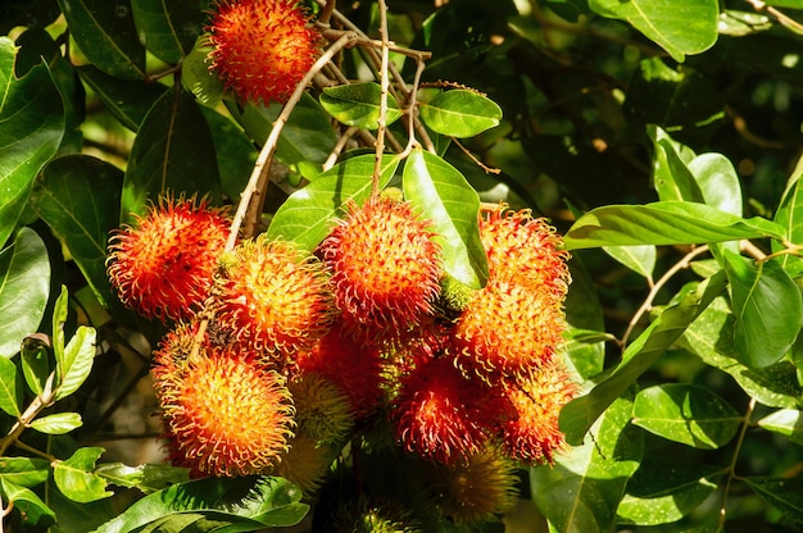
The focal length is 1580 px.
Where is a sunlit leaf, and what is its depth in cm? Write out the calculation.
Location: (448, 214)
Endpoints: (418, 149), (481, 286)
Size in the image = sqrt((481 - 418)^2 + (286 - 149)^2) = 151 px
True size: about 6.1 cm
Depth = focal length * true size / size in the image = 1580 * 6.1 / 151 = 63.8 cm
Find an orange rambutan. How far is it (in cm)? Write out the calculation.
Location: (219, 406)
Endpoints: (160, 342), (272, 465)
Size in the image = sqrt((272 - 160)^2 + (465 - 342)^2) = 166 px
True size: about 6.5 cm
Depth = focal length * true size / size in the image = 1580 * 6.5 / 166 = 61.9 cm
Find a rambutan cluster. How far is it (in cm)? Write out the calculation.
Location: (352, 349)
Endpoints: (121, 295), (571, 383)
Size in the image = sqrt((571 - 121)^2 + (383 - 295)^2) = 459 px
True size: about 18.5 cm
Depth = focal length * true size / size in the image = 1580 * 18.5 / 459 = 63.7 cm
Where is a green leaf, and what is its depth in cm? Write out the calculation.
Location: (663, 224)
Endpoints: (571, 227), (776, 224)
Size in the image = sqrt((776 - 571)^2 + (227 - 224)^2) = 205 px
True size: about 8.3 cm
Depth = focal length * true size / size in the image = 1580 * 8.3 / 205 = 64.0 cm
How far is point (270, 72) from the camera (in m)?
0.652
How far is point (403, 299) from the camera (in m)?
0.607
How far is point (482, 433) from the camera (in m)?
0.664
